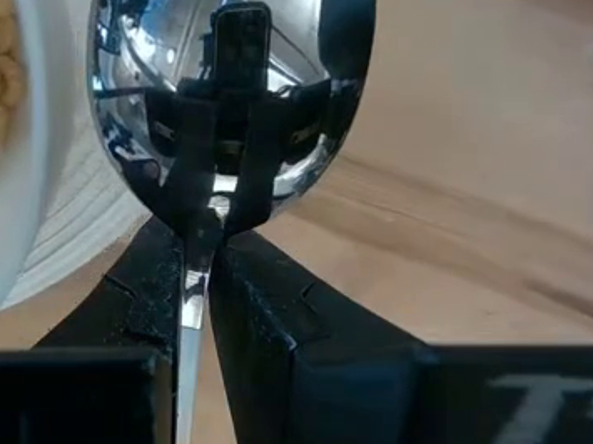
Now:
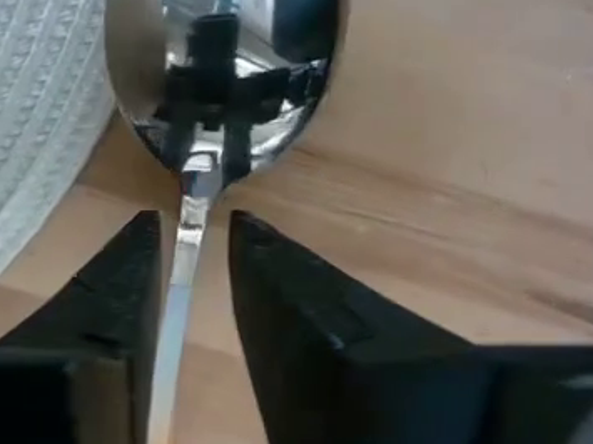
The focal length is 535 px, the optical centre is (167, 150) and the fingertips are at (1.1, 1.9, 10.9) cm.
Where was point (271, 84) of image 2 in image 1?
[308, 105]
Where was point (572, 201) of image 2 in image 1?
[558, 211]
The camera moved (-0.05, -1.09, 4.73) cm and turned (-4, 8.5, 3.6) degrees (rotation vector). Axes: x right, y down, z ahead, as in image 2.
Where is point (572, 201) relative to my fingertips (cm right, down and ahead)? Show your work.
Match in image 1: (558, 211)
Lens distortion: small
Without the rotation = (558, 211) rotated by (4, -8.5, -3.6) degrees = (448, 150)
Shift in x = 448 - 572 = -124 px
Pixels from centre = 448 - 167 = 281 px
Depth = (focal length * move right - pixels from centre * move ahead) / shift = (535 * (-0.05) - 281 * 4.73) / (-124) = (-26.75 - 1329.13) / (-124) = -1355.88 / (-124) = 10.9 cm
Right of the camera = (x - centre x) * depth / focal length = (572 - 167) * 10.9 / 535 = 8.3 cm
Down from the camera = (y - centre y) * depth / focal length = (201 - 150) * 10.9 / 535 = 1.0 cm
Offset = (right, down, depth) - fingertips = (8.3, 1.0, 10.9) - (1.1, 1.9, 10.9) = (7.2, -0.9, 0.0) cm
If I closed now, would that point be between the fingertips? no
